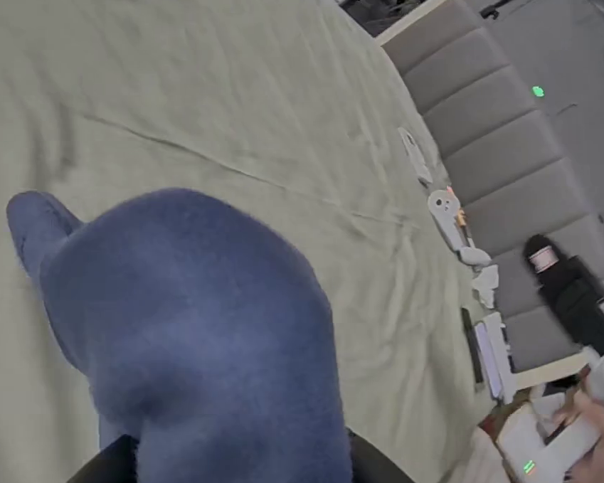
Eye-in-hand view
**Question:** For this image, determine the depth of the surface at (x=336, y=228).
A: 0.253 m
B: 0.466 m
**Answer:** B

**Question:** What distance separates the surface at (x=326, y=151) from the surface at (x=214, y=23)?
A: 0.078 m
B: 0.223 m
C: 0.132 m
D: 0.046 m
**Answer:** B

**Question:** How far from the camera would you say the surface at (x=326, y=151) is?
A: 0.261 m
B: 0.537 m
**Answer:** B

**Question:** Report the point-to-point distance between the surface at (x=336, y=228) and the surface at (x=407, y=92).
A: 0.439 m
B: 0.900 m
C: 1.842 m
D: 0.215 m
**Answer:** B

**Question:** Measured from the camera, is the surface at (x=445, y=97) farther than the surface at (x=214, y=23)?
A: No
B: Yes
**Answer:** B

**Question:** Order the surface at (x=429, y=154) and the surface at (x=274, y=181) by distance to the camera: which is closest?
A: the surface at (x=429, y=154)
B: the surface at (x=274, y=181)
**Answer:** B

